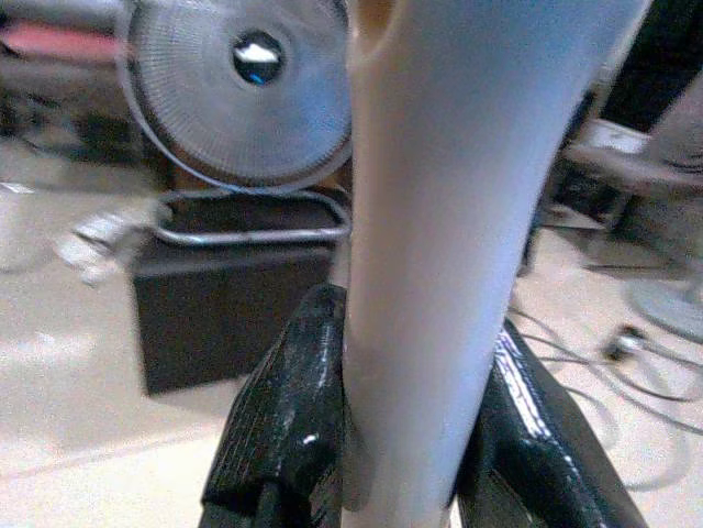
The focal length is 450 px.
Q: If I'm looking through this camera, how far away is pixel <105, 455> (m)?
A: 0.756 metres
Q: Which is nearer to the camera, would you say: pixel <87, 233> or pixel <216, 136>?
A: pixel <216, 136>
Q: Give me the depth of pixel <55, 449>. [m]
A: 0.748 metres
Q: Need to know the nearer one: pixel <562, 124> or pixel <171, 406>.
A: pixel <562, 124>
